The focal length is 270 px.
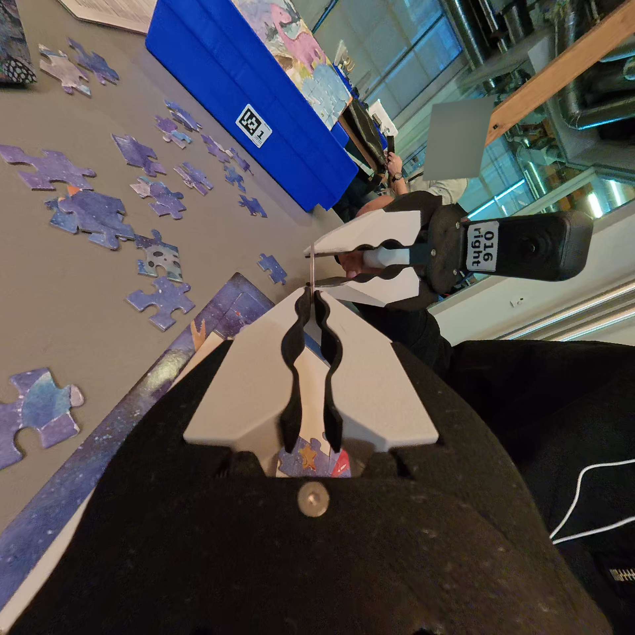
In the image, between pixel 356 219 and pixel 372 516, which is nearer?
pixel 372 516

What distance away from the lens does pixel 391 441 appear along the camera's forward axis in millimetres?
64

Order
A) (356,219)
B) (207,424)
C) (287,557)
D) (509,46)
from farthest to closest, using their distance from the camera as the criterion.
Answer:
(509,46), (356,219), (207,424), (287,557)

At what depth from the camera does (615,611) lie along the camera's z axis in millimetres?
179

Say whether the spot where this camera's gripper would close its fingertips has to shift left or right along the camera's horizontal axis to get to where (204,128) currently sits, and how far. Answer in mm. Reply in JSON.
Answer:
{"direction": "left", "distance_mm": 135}

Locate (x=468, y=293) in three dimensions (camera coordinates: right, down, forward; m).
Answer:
(1.599, -0.258, 2.828)

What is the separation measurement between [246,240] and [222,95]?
21.6cm

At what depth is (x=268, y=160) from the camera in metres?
0.39

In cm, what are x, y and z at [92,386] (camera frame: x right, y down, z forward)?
(-10.1, 3.1, 12.0)

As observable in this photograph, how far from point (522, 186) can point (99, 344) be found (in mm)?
6204

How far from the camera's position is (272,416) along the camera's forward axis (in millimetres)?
69

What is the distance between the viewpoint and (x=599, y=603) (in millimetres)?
184

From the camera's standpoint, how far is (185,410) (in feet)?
0.23

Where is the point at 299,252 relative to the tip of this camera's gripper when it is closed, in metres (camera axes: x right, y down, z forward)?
(-0.023, -0.070, 0.195)

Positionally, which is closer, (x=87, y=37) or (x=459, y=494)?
(x=459, y=494)

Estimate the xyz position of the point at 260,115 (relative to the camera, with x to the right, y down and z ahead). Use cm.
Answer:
(-7.4, -26.2, 34.5)

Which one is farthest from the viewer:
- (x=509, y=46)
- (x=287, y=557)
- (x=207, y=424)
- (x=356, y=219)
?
(x=509, y=46)

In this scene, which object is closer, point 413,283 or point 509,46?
point 413,283

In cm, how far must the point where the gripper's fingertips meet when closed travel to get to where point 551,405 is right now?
29.5

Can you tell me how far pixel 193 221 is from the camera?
22.5cm

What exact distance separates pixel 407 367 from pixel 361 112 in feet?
5.52

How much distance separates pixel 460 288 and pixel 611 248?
1.68m

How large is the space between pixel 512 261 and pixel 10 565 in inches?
11.64

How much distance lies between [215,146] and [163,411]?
34.7 centimetres

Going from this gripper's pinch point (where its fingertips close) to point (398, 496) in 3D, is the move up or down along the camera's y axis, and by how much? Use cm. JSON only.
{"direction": "down", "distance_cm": 4.8}

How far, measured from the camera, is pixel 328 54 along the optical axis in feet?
14.96

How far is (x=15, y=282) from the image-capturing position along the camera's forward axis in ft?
0.39
